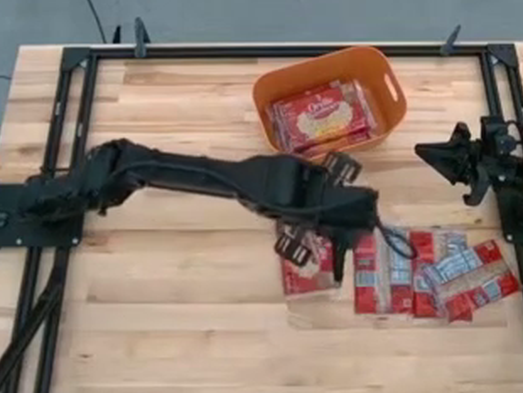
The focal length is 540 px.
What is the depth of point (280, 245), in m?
0.812
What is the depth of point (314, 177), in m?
0.686
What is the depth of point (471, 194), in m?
0.790
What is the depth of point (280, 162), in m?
0.654
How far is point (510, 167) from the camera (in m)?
0.840
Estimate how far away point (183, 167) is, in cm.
66.4
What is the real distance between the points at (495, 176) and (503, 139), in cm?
7.5
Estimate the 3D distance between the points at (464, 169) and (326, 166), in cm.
21.7
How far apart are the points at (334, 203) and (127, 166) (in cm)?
26.1
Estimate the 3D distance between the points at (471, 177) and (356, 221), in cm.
24.3
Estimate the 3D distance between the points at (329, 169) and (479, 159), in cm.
24.0
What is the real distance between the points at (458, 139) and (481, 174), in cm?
10.7
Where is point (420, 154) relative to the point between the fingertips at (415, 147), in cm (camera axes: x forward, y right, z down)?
-0.8, 0.6, 1.1
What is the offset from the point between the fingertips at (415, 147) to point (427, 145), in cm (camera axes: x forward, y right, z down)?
0.3, 2.0, -0.3
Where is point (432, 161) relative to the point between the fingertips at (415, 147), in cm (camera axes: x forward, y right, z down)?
-1.1, 2.4, 2.1
